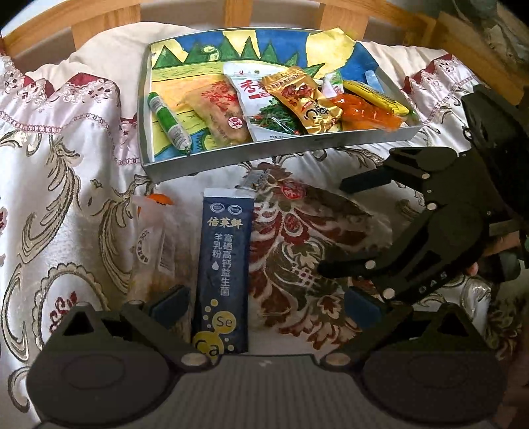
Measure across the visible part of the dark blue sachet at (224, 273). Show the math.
Physical span ≈ 3.6 cm
Endpoints: (198, 272), (247, 274)
Span in pixels = √((247 − 198)² + (274 − 272)²) = 49 px
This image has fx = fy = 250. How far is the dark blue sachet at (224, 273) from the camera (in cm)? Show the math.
Depth = focal length × physical span / span in pixels = 250 × 3.6 / 49 = 18.4 cm
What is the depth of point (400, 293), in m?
0.123
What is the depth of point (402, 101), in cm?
28.7
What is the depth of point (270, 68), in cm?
29.9
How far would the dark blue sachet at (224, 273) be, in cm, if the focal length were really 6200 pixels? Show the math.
Depth = focal length × physical span / span in pixels = 6200 × 3.6 / 49 = 455.5 cm
